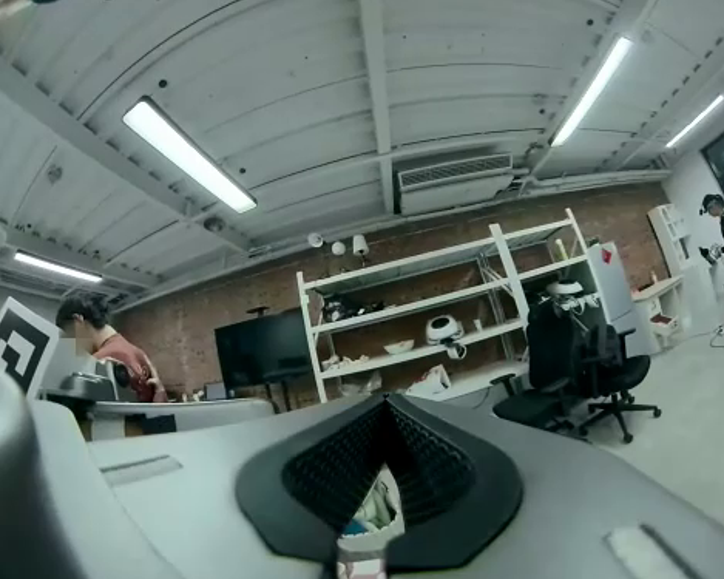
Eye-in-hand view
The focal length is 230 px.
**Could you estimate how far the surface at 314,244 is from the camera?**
about 222.1 centimeters

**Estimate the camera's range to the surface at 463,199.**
about 248.7 centimeters

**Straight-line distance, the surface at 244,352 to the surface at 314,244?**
about 136.1 centimeters

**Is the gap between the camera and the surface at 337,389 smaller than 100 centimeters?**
nope

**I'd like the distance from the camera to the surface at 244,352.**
about 234.6 centimeters

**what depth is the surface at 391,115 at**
about 158.2 centimeters

